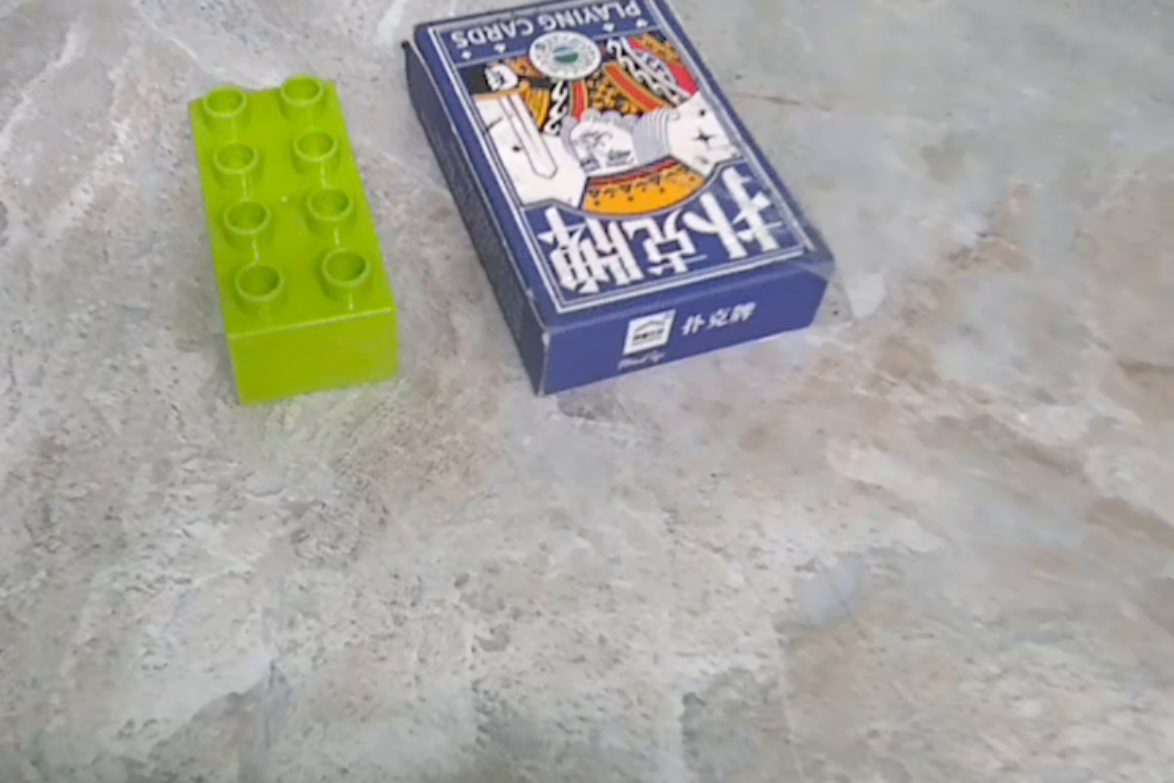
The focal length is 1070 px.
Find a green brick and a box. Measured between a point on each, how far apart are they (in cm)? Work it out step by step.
Green brick: at (307, 300), depth: about 20.0 cm
Box: at (645, 242), depth: about 20.9 cm
Difference in the image plane: about 6.6 cm
Depth difference = 20.9 - 20.0 = 0.9 cm
Distance = sqrt(difference in the image plane^2 + depth difference^2) = sqrt(6.6^2 + 0.9^2) = 6.7 cm
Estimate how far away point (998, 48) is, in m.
0.272
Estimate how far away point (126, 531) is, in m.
0.196
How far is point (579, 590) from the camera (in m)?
0.190
